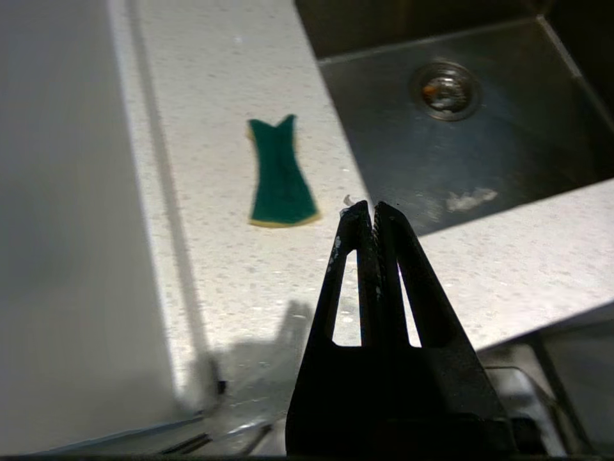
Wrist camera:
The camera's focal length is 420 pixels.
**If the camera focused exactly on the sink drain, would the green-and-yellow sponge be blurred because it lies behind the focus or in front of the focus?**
in front of the focus

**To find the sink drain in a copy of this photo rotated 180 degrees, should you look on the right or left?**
left

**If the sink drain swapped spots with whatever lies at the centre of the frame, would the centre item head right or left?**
right

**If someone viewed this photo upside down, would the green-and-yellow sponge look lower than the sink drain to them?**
no

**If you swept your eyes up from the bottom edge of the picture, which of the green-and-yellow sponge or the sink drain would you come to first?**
the green-and-yellow sponge

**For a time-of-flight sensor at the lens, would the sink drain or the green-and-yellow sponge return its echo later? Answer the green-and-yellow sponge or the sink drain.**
the sink drain

